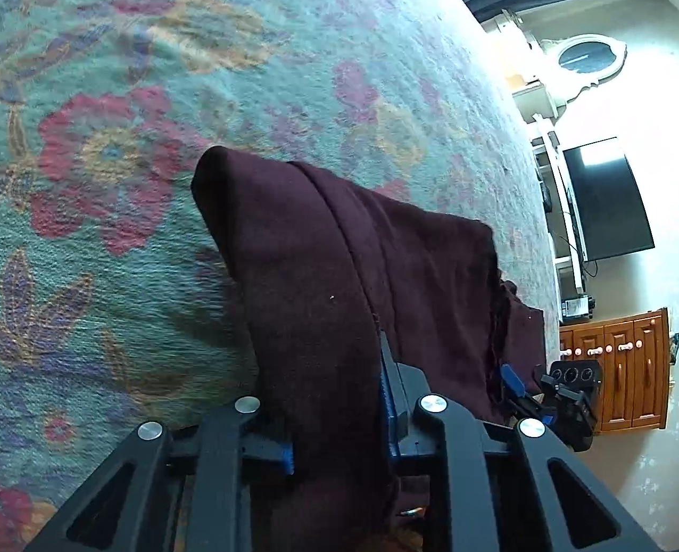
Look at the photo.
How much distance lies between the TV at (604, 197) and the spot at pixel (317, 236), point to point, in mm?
Roughly 2306mm
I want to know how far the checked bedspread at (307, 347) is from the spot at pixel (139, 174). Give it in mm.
I don't see a checked bedspread.
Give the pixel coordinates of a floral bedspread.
(98, 116)
